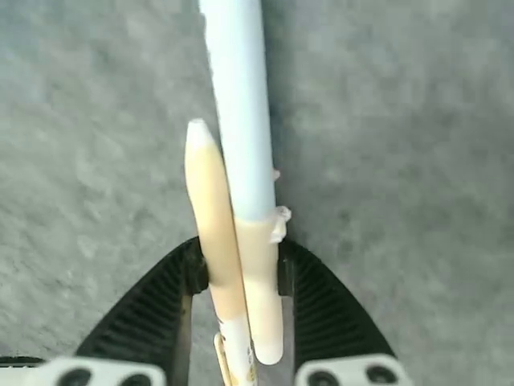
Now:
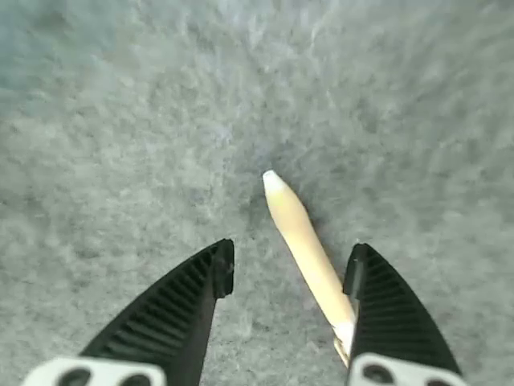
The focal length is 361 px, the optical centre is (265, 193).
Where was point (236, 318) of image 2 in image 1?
[109, 293]
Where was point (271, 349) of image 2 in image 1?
hidden
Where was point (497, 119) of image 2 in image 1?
[388, 226]
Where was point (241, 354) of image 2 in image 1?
hidden
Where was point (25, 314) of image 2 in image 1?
out of view
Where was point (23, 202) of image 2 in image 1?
out of view
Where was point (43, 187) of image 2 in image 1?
out of view
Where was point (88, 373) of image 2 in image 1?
on the gripper
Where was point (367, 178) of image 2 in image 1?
hidden
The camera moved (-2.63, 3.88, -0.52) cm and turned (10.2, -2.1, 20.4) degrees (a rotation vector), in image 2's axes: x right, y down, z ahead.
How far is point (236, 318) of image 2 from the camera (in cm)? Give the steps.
In image 1: (109, 293)
Lens distortion: small
Corrected for the turn = (109, 293) rotated by (-10.2, 2.1, -20.4) degrees = (171, 414)
Parallax in y = 414 - 318 = 96 px
Pixels from centre = 414 - 193 = 221 px
Depth = (focal length * move down - pixels from centre * move ahead) / parallax = (361 * 3.88 - 221 * (-0.52)) / 96 = (1400.68 - (-114.92)) / 96 = 1515.6 / 96 = 15.8 cm
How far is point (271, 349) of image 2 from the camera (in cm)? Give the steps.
In image 1: hidden, so can't triangulate
Depth by eye ≈ 16.7 cm
